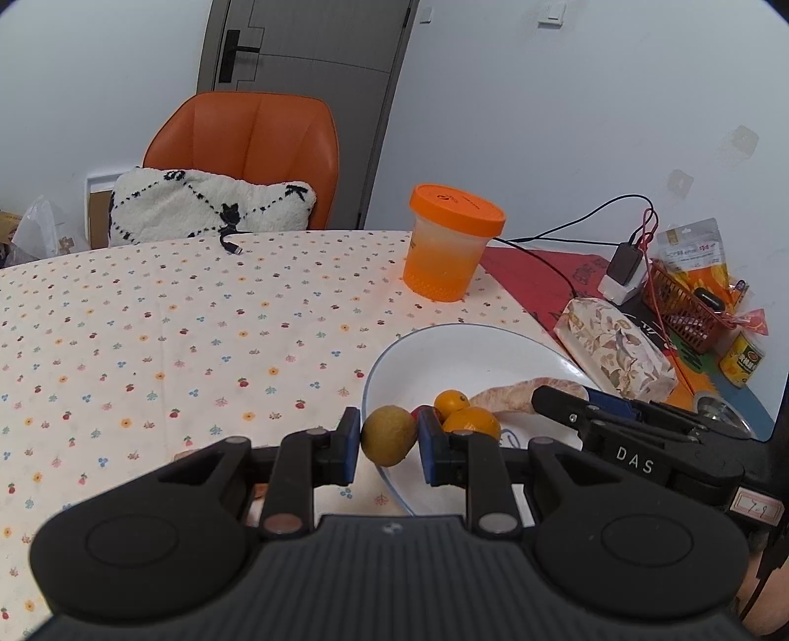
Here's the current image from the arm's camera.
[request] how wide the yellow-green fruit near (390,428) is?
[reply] Somewhere near 2.1 cm.
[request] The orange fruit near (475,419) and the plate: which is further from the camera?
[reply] The plate, by depth.
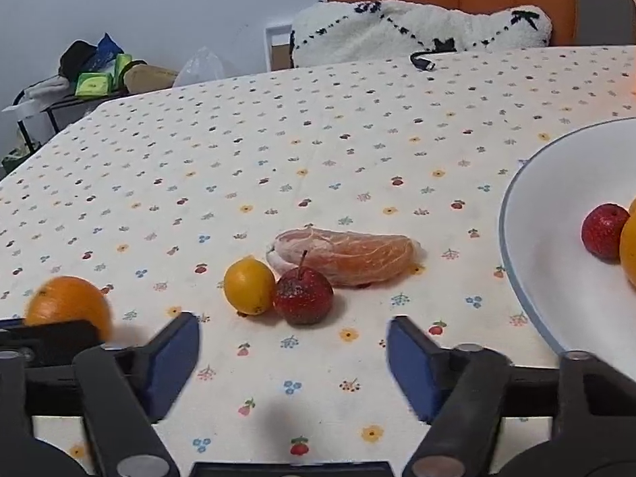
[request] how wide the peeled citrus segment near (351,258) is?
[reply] Somewhere near 2.4 cm.
